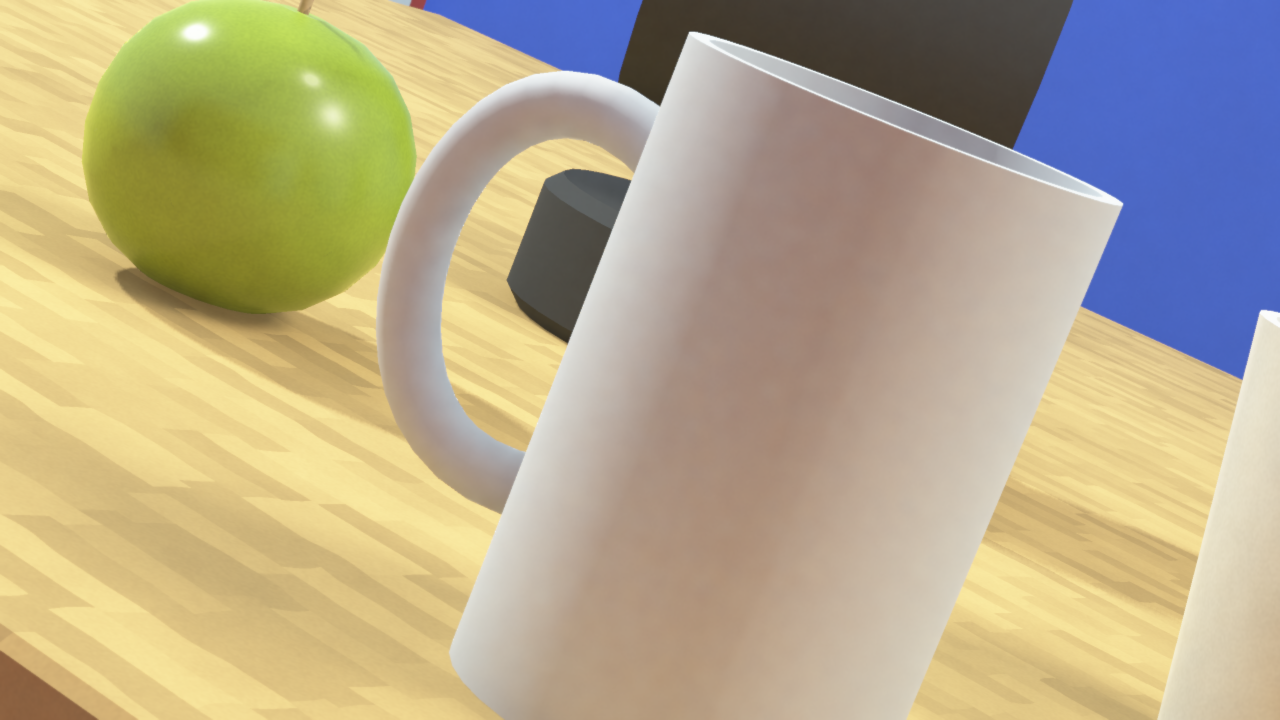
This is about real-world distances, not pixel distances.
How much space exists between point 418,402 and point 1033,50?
0.29 meters

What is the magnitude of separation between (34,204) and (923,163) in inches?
11.56

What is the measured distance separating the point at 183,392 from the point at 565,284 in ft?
0.67

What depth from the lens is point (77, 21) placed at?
918 millimetres

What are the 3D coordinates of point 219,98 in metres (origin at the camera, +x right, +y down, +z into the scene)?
(-0.081, -0.050, 0.537)

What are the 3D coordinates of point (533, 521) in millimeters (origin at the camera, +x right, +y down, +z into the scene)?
(-15, 22, 386)

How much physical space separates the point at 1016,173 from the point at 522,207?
538 millimetres

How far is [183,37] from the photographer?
545mm

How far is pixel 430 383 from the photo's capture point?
16.50 inches

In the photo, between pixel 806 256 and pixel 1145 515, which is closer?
pixel 806 256

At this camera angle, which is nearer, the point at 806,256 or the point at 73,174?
the point at 806,256

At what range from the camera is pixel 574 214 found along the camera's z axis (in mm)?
685

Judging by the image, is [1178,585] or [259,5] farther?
[1178,585]

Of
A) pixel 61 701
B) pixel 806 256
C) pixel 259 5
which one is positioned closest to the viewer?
pixel 61 701

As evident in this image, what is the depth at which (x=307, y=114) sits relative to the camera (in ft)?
1.77

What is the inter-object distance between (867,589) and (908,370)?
0.03 meters

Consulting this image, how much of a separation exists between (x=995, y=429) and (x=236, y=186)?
0.21 metres

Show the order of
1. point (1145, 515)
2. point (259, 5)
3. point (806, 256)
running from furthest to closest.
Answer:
point (1145, 515) → point (259, 5) → point (806, 256)

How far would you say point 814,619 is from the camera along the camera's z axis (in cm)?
37.2

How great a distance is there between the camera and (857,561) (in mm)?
372

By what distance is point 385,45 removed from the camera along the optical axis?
123.6 centimetres

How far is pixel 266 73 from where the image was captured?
1.770 feet

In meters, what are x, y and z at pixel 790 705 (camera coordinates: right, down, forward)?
(0.020, 0.047, 0.375)
